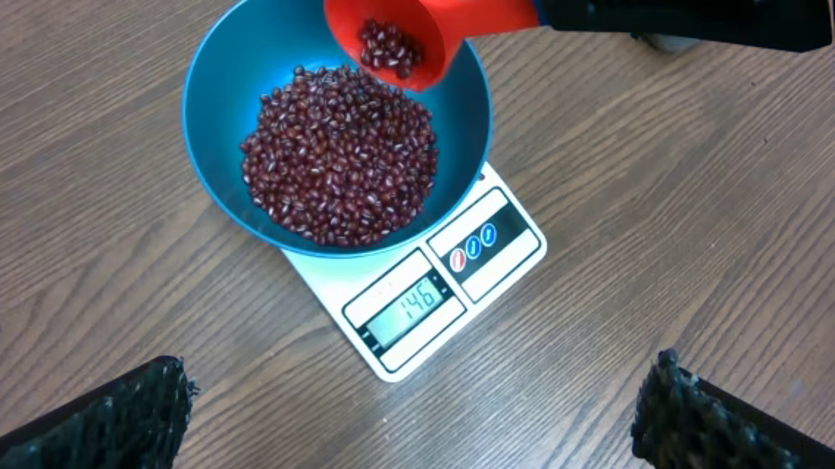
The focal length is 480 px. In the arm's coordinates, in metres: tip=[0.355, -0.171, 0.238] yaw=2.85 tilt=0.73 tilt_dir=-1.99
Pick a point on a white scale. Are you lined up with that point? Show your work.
White scale: at (406, 294)
Where the gripper would land if lowered vertically: (380, 357)
Error right in the image ≈ 0.016 m
Error up in the image ≈ 0.040 m
Image right, in the arm's axes = (cos(yaw), sin(yaw)) = (cos(2.85), sin(2.85)) = (-0.958, 0.287)
Image up, in the arm's axes = (-sin(yaw), cos(yaw)) = (-0.287, -0.958)
Move = error right × image right + error up × image up = 0.016 × (-0.958, 0.287) + 0.040 × (-0.287, -0.958) = (-0.027, -0.034) m
Target = tip + move = (0.355, -0.171) + (-0.027, -0.034) = (0.328, -0.205) m
Distance to move = √((-0.027)² + (-0.034)²) = 0.043 m
Lined up (within 0.02 m)? 0.043 ≥ 0.02, so no
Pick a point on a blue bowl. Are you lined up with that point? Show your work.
Blue bowl: at (271, 37)
Where the gripper would land if lowered vertically: (380, 357)
Error right in the image ≈ -0.077 m
Error up in the image ≈ 0.190 m
Image right, in the arm's axes = (cos(yaw), sin(yaw)) = (cos(2.85), sin(2.85)) = (-0.958, 0.287)
Image up, in the arm's axes = (-sin(yaw), cos(yaw)) = (-0.287, -0.958)
Move = error right × image right + error up × image up = -0.077 × (-0.958, 0.287) + 0.190 × (-0.287, -0.958) = (0.019, -0.204) m
Target = tip + move = (0.355, -0.171) + (0.019, -0.204) = (0.374, -0.375) m
Distance to move = √(0.019² + (-0.204)²) = 0.205 m
Lined up (within 0.02 m)? 0.205 ≥ 0.02, so no
